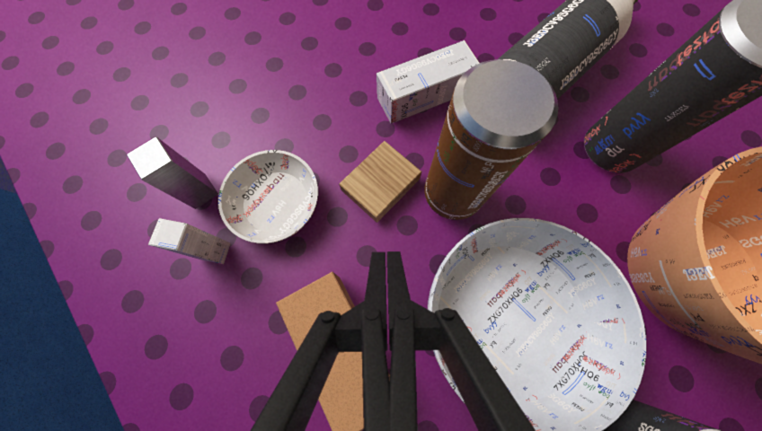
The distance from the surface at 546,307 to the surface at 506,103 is 0.17 m.
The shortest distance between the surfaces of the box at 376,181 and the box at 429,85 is 0.03 m.
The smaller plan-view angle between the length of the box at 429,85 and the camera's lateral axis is 24°.
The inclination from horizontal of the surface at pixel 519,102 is 0°.
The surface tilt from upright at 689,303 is 12°.
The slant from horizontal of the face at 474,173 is 90°.
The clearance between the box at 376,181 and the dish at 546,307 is 0.07 m.
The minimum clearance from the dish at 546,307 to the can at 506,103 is 0.02 m.
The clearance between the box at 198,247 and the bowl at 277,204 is 0.01 m.
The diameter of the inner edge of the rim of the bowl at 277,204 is 0.08 m.
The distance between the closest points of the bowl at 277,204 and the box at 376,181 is 0.02 m.
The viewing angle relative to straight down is 17°.
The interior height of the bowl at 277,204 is 0.02 m.
